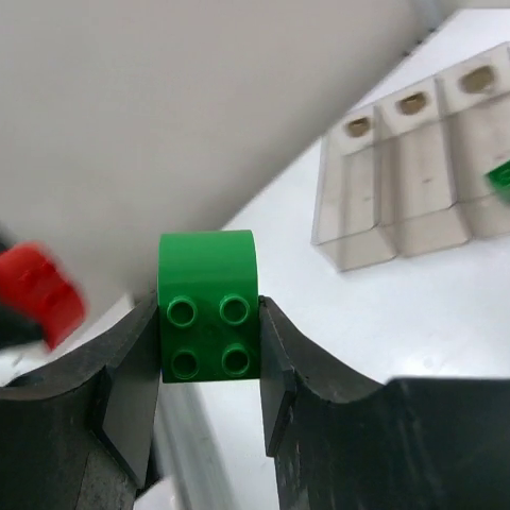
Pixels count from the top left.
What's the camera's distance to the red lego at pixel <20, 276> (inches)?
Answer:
Roughly 9.1 inches.
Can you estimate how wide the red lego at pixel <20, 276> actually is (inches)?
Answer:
I'd say 1.2 inches.
